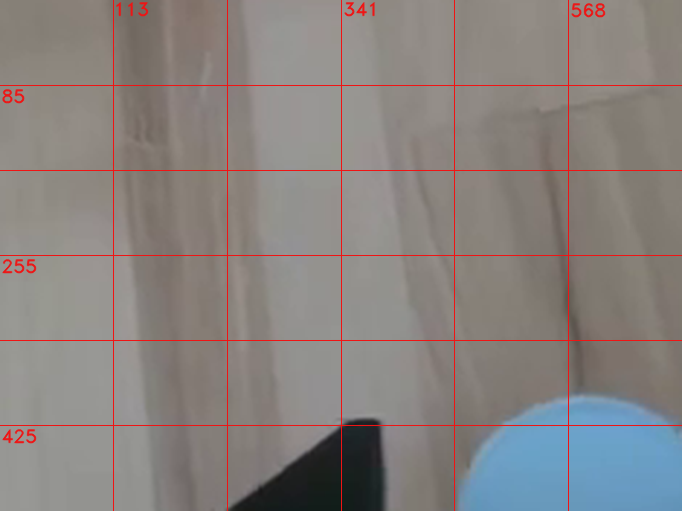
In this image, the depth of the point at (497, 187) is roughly 150 millimeters.
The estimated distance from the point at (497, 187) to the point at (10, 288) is 84 millimeters.
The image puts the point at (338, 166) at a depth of 157 millimeters.
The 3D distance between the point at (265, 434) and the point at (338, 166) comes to 45 millimeters.
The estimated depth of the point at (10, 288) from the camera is 166 millimeters.
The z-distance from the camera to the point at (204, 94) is 165 millimeters.
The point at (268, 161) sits 160 millimeters from the camera.
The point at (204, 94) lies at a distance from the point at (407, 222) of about 42 millimeters.
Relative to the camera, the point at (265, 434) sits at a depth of 151 millimeters.
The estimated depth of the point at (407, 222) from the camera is 152 millimeters.
